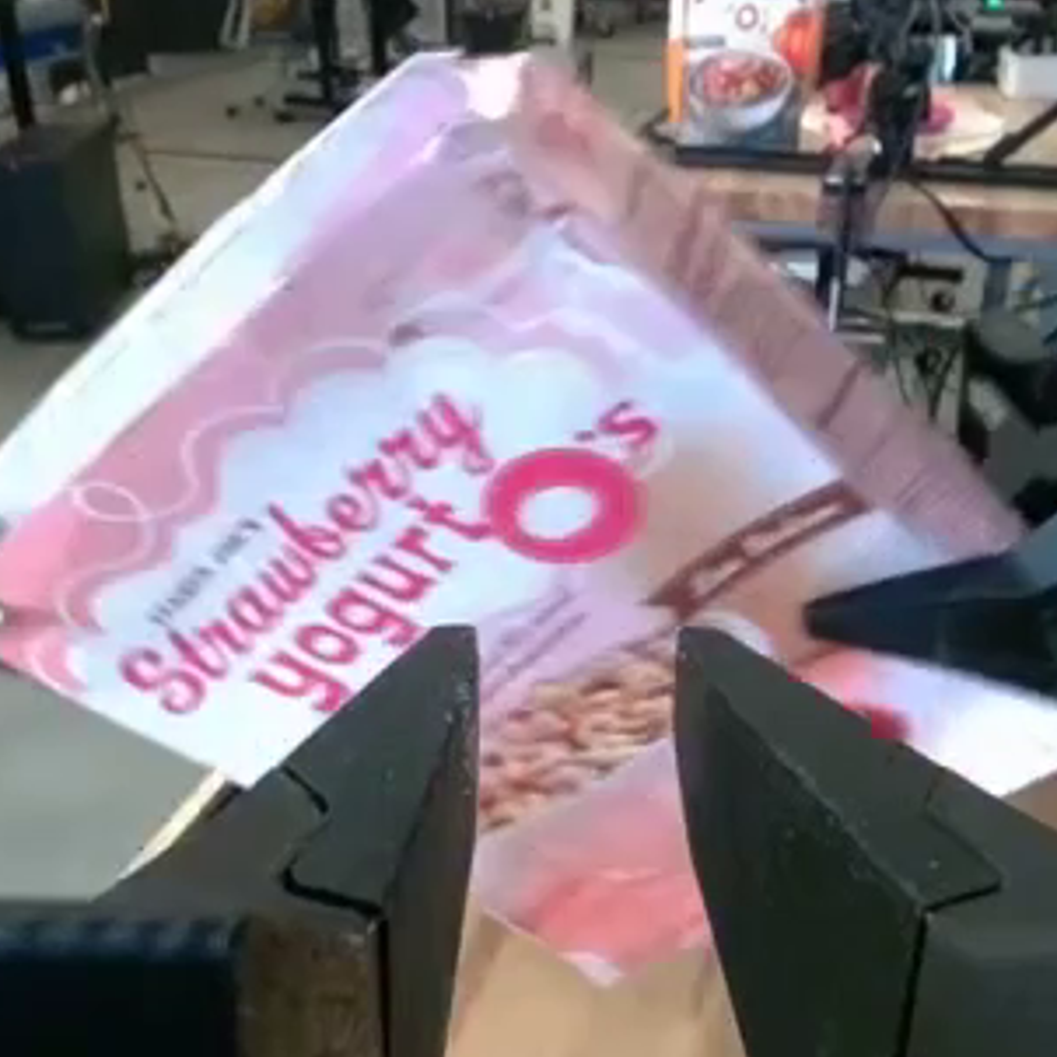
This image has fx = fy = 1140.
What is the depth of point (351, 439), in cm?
26.2
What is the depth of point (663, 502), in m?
0.281
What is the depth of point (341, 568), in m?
0.281
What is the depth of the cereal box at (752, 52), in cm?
182.1
